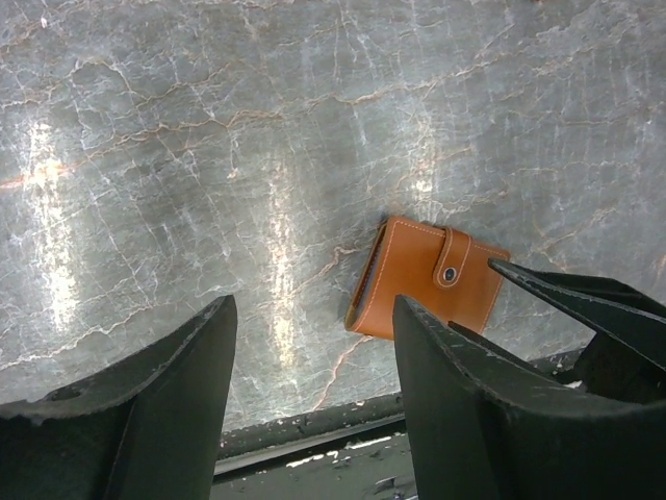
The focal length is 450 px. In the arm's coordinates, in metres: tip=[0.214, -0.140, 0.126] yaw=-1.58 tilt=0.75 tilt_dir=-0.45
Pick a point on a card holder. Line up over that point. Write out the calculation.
Card holder: at (428, 260)
Spot straight below the gripper: (240, 242)
Offset right in the image ≈ 0.115 m
Offset up in the image ≈ -0.018 m
Image right, in the arm's axes = (cos(yaw), sin(yaw)) = (cos(-1.58), sin(-1.58)) = (-0.009, -1.000)
Image up, in the arm's axes = (-sin(yaw), cos(yaw)) = (1.000, -0.009)
Move = offset right × image right + offset up × image up = 0.115 × (-0.009, -1.000) + (-0.018) × (1.000, -0.009) = (-0.019, -0.115) m
Target = tip + move = (0.214, -0.140) + (-0.019, -0.115) = (0.195, -0.255) m
Distance to move = √((-0.019)² + (-0.115)²) = 0.117 m
Lined up before the move (within 0.02 m)? 0.117 ≥ 0.02, so no
